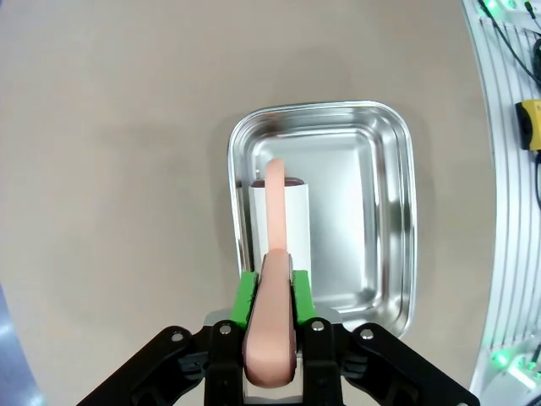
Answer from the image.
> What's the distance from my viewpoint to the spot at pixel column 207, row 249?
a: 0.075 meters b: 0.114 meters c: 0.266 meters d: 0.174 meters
c
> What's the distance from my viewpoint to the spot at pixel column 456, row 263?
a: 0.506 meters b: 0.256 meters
b
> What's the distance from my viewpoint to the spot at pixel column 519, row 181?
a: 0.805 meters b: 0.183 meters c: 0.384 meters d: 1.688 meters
c
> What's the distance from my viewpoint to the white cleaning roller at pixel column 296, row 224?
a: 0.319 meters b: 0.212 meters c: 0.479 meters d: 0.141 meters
b
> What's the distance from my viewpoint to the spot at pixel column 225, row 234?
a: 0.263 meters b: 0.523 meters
a
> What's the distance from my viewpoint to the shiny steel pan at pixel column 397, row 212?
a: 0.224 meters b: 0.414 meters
a
